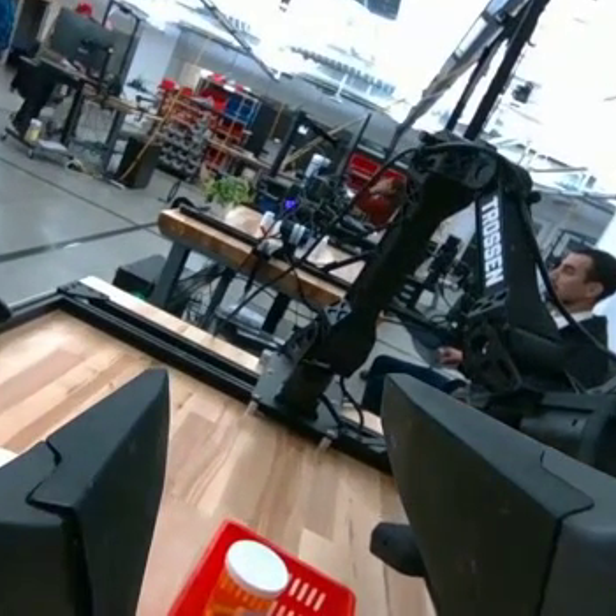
Are the parallel jaws to the left of the red basket @ (308, 590)?
A. No
B. Yes
B.
where is the white cap @ (254, 564) relative to the red basket @ (308, 590) in camera left/right, up/down, forward/back terms?
A. right: 4.3 centimetres, up: 3.6 centimetres and back: 3.5 centimetres
B. left: 4.3 centimetres, up: 3.6 centimetres and back: 3.5 centimetres
C. left: 4.3 centimetres, down: 3.6 centimetres and back: 3.5 centimetres
D. right: 4.3 centimetres, down: 3.6 centimetres and back: 3.5 centimetres
B.
